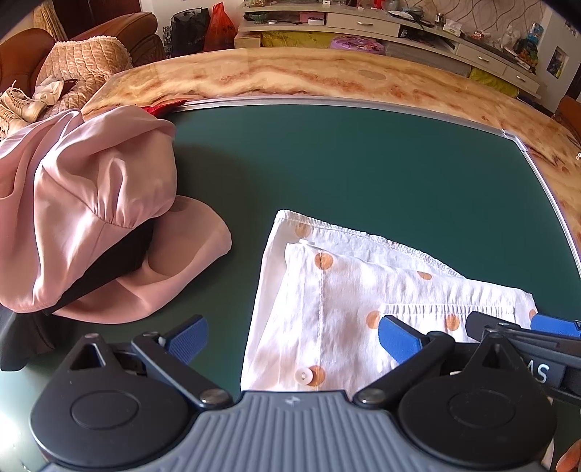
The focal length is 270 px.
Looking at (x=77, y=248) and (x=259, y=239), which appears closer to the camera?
(x=77, y=248)

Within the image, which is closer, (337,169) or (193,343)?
(193,343)

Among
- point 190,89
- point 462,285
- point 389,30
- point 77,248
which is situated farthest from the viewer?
point 389,30

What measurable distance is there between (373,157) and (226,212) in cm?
17.1

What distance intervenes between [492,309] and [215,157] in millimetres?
307

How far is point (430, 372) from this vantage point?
0.232ft

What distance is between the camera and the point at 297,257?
0.187m

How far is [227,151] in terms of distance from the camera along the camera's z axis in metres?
0.276

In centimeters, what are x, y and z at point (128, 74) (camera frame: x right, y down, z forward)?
(-39.8, -42.6, 45.3)

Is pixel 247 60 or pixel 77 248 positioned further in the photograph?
pixel 247 60

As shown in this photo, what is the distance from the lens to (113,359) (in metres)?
0.068

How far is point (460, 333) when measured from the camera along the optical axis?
0.555ft

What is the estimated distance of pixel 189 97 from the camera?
0.364m

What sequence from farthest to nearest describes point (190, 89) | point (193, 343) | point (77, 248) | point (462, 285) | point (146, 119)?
point (190, 89) → point (146, 119) → point (462, 285) → point (77, 248) → point (193, 343)

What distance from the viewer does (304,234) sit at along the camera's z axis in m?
0.222

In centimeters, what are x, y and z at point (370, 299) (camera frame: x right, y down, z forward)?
(5.4, 3.4, 18.3)

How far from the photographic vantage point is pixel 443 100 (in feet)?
1.289

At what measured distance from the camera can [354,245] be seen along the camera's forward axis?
0.221m

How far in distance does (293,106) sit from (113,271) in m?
0.290

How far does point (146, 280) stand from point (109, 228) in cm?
5.2

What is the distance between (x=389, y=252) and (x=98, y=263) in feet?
0.780

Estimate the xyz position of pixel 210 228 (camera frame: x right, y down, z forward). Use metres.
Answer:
(-0.070, -0.019, 0.218)

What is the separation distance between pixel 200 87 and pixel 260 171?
262mm
